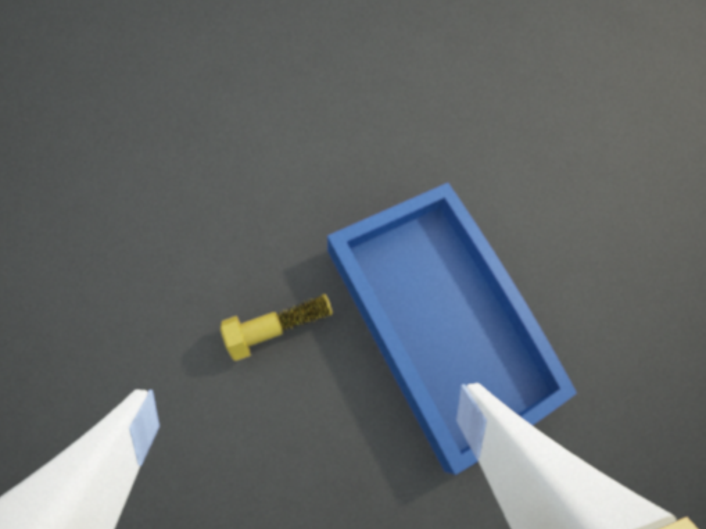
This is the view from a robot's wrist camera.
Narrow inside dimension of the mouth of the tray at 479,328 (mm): 51
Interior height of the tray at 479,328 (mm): 11
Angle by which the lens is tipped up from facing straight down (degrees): 22
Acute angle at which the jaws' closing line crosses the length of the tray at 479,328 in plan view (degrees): 66
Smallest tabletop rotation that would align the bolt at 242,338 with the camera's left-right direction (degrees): 23
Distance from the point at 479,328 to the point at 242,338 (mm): 100
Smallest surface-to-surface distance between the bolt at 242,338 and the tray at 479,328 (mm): 11
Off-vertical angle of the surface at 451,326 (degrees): 90
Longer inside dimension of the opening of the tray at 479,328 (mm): 99
